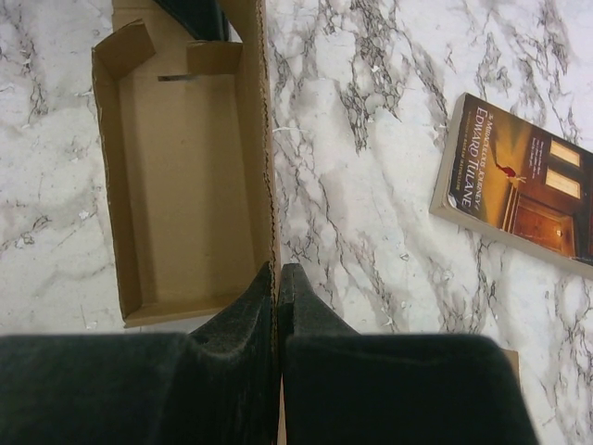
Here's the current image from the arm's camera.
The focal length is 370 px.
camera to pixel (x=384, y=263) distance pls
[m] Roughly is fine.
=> 0.32m
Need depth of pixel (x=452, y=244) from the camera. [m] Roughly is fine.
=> 0.34m
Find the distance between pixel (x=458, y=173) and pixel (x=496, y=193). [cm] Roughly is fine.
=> 4cm
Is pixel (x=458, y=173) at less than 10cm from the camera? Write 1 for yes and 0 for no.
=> 0
